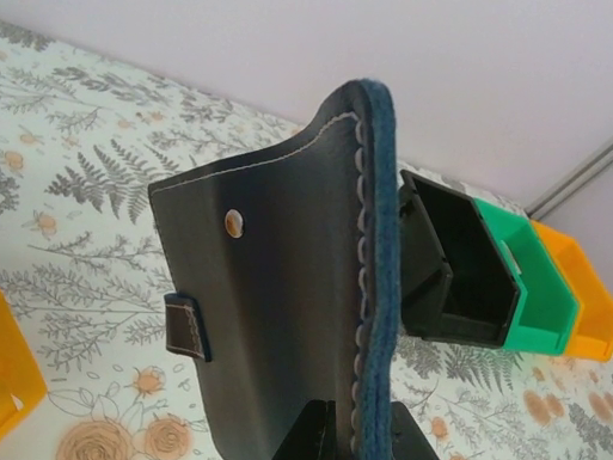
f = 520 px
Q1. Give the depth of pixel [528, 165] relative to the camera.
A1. 86.6 centimetres

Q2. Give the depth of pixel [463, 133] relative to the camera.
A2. 76.0 centimetres

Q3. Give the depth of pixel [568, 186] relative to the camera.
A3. 92.5 centimetres

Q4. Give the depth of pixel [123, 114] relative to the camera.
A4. 48.8 centimetres

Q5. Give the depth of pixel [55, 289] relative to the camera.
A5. 34.2 centimetres

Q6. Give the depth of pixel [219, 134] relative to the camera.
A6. 55.0 centimetres

